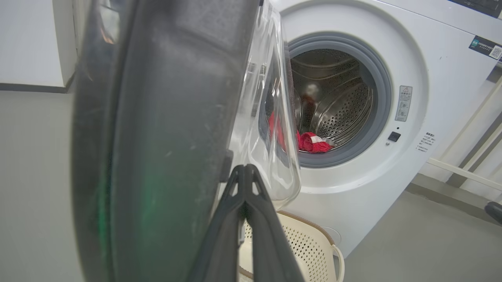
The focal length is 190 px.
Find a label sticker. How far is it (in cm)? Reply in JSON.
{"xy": [405, 89], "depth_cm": 40.0}
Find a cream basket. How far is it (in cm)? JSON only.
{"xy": [311, 242], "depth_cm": 57.9}
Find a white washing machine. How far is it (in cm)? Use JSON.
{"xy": [421, 46], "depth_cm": 35.2}
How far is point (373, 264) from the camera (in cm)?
69.5
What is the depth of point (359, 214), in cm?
51.6
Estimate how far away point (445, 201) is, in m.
1.172
